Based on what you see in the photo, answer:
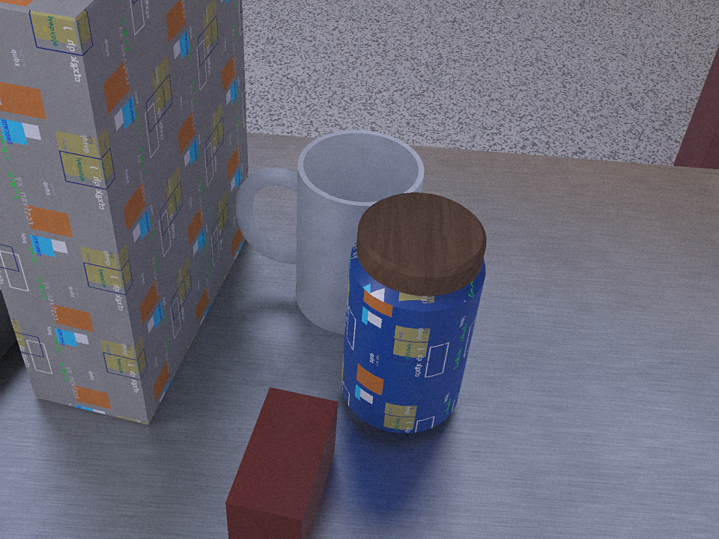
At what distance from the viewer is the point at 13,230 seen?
0.363 m

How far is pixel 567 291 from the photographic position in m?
0.530

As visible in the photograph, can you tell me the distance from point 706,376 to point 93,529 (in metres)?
0.338

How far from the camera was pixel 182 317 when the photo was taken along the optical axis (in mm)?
455

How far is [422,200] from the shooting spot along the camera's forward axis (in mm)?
401

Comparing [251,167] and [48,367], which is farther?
[251,167]

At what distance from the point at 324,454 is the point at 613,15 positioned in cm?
201.5

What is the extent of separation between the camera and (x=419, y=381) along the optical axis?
16.10 inches

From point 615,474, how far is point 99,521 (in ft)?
0.832

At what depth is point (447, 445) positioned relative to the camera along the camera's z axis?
17.33 inches

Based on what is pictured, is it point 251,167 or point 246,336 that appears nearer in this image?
point 246,336

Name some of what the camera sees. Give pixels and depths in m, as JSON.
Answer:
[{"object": "block", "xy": [283, 468], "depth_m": 0.378}]

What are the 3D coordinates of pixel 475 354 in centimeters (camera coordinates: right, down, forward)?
(6.6, 4.8, 48.7)

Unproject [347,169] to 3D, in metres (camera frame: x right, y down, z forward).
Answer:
(-0.007, -0.057, 0.490)

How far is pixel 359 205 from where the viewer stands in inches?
16.82

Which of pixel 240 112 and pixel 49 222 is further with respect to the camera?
pixel 240 112

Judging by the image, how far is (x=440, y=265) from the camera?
36.9 cm
